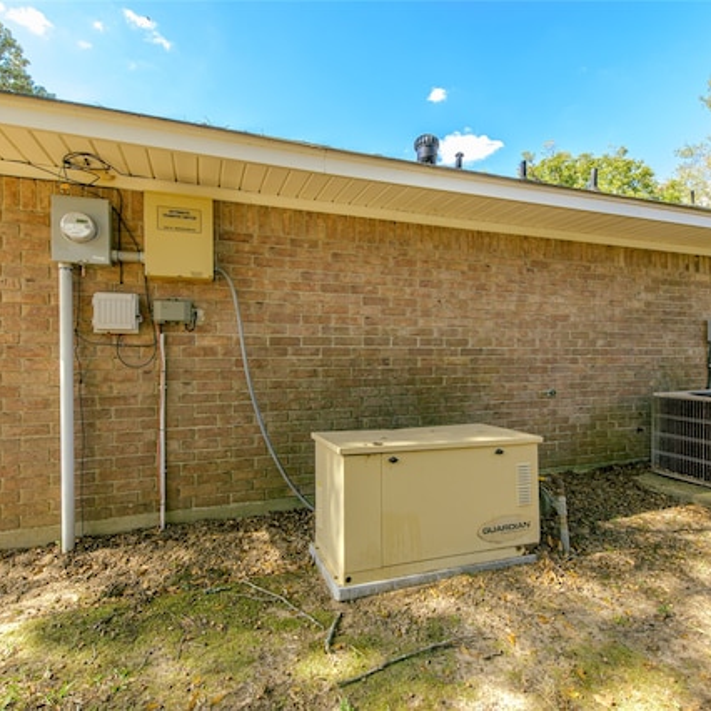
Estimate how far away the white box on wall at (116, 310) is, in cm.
291.0
